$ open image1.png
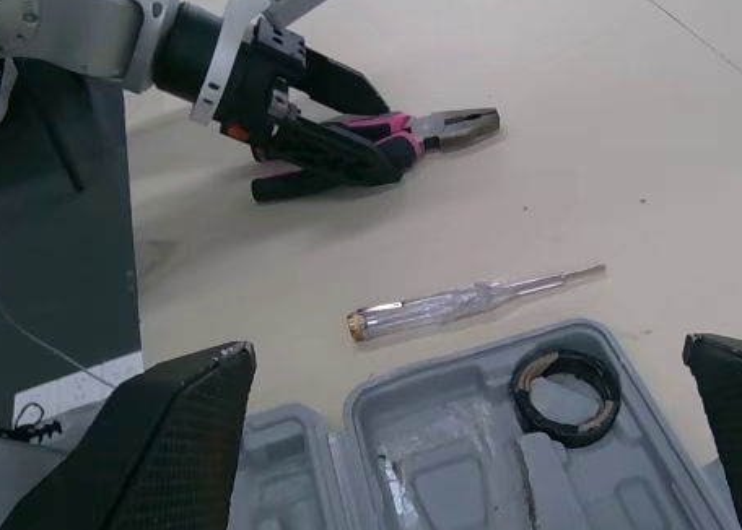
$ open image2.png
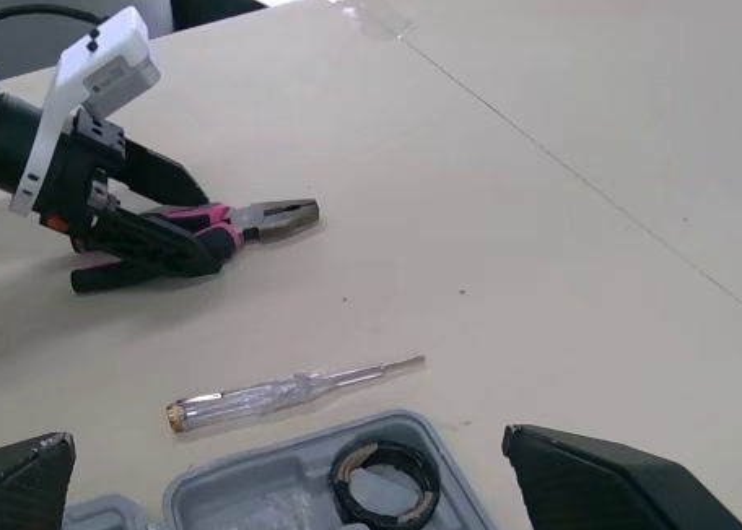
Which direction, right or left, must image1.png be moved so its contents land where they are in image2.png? left
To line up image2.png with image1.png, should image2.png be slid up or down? up
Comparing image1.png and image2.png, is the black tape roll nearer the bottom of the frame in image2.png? yes
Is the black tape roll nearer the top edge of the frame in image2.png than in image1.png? no
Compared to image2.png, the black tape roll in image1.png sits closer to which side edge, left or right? right
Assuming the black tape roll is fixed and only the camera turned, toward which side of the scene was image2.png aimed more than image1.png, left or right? right
